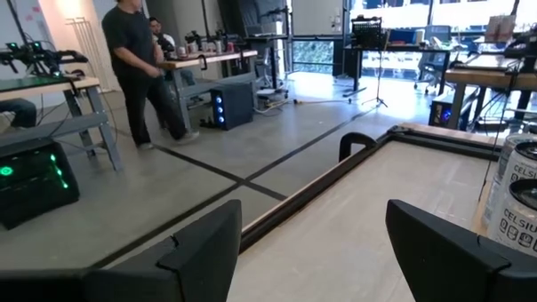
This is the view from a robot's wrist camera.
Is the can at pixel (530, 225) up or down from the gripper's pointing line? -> Down.
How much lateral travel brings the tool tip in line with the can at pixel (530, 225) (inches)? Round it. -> Right 6 inches.
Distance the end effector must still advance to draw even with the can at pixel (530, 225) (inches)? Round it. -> 3 inches.
